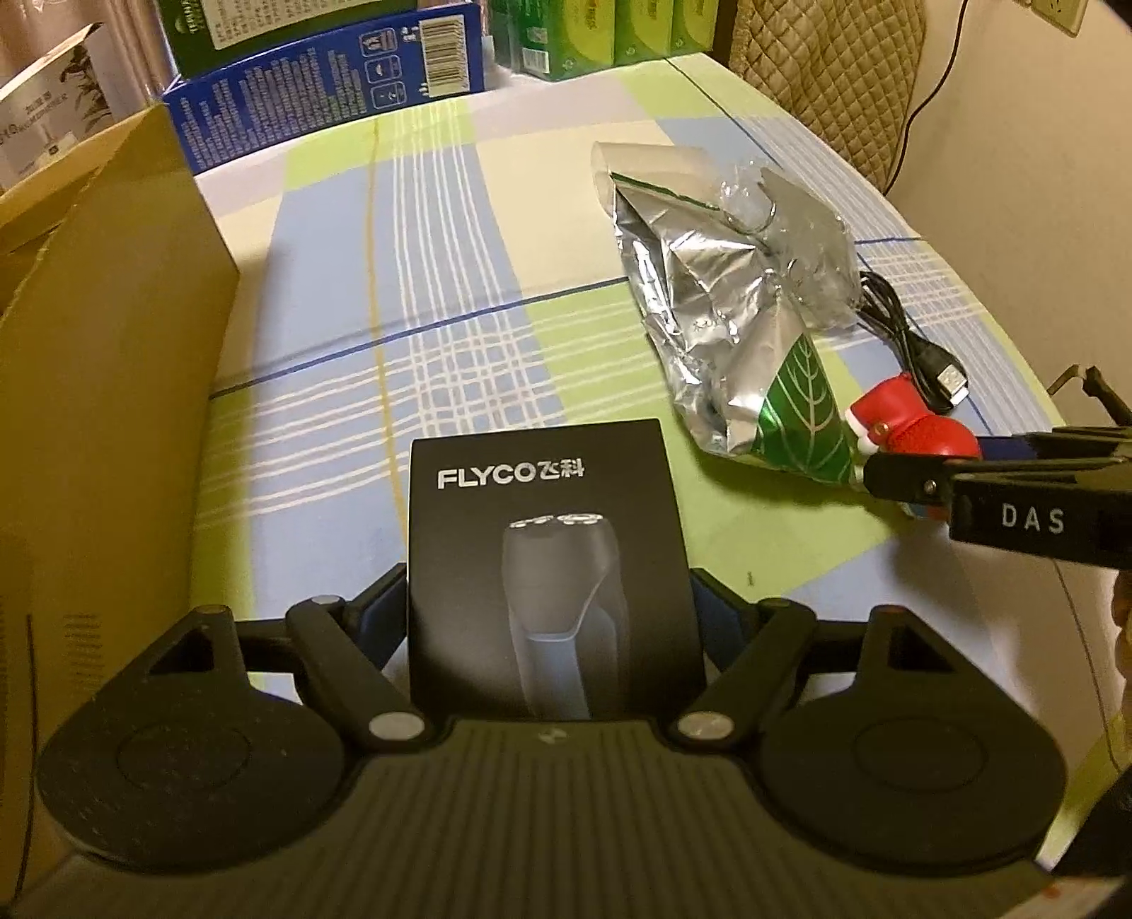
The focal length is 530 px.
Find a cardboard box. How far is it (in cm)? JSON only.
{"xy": [344, 75], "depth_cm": 32.4}
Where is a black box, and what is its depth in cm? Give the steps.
Pixel: (552, 592)
Edge pixels: (409, 589), (687, 567)
Size in pixels = sqrt((687 - 409)**2 + (589 - 567)**2) = 279 px
Actual size ~ 7.5 cm
Depth = focal length * actual size / size in pixels = 530 * 7.5 / 279 = 14.2 cm
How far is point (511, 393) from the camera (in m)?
0.23
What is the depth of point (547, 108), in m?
0.36
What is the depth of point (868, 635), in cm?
7.6
